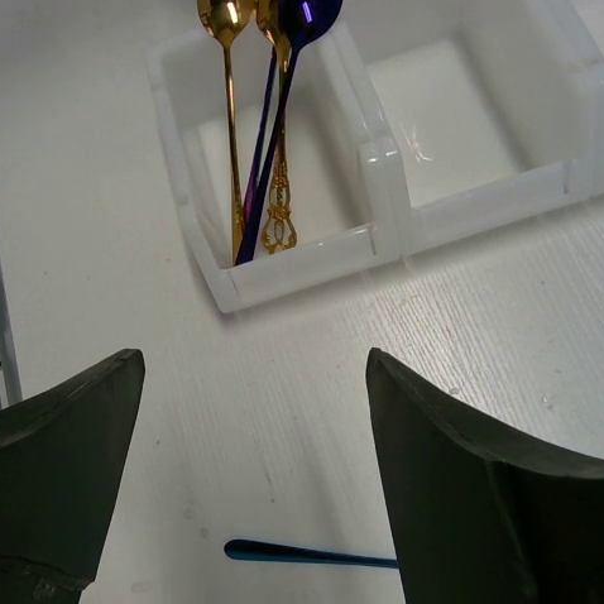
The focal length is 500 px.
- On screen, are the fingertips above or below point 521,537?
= above
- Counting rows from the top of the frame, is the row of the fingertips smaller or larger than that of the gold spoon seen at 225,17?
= larger
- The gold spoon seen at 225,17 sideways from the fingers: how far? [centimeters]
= 2.7 left
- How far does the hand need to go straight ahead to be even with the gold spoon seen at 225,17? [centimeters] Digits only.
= 26.5
